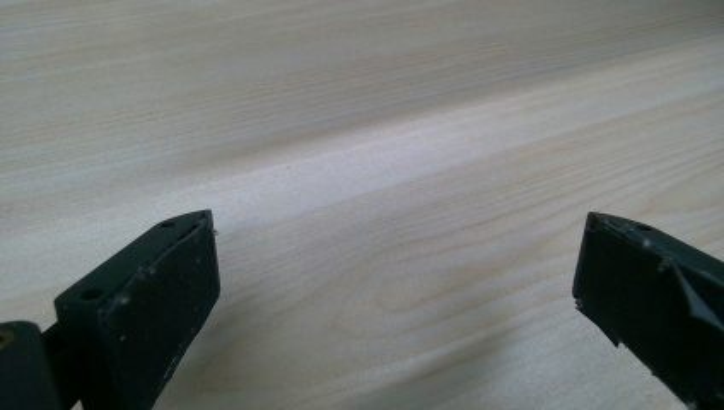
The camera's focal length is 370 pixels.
[INFO] 3D dist point (98, 146) to point (110, 35): 2.1 inches
[INFO] point (229, 28)/point (700, 67) closer to camera: Point (229, 28)
[INFO] camera depth of point (221, 333): 4.0 inches
[INFO] point (110, 35) observed depth: 5.6 inches
[INFO] estimated depth of point (668, 163): 5.9 inches
[INFO] point (98, 146) z distance from camera: 4.8 inches
[INFO] point (229, 28) to point (436, 199) dist: 4.3 inches
